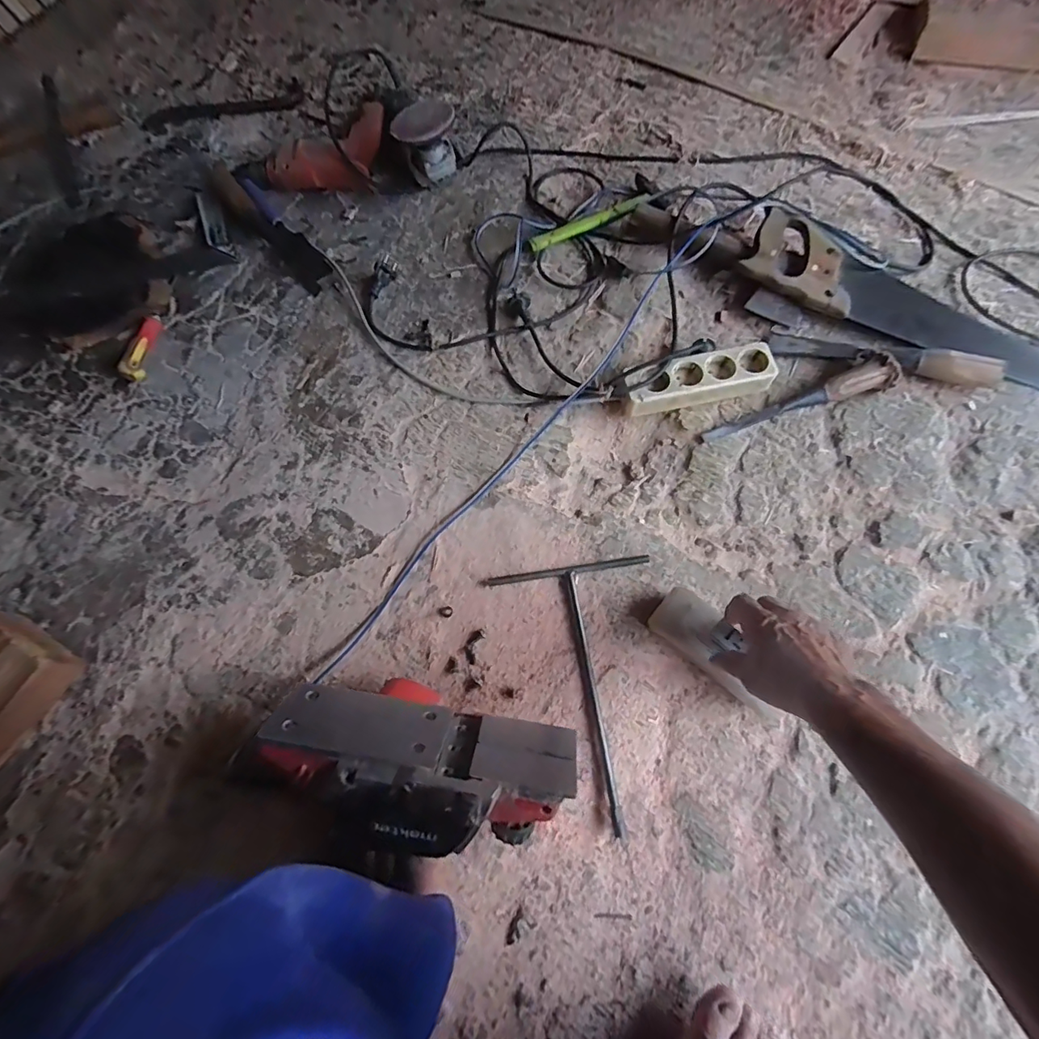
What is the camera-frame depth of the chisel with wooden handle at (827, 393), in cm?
65.6
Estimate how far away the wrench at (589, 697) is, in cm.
55.8
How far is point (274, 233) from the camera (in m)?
0.799
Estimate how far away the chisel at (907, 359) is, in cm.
67.4
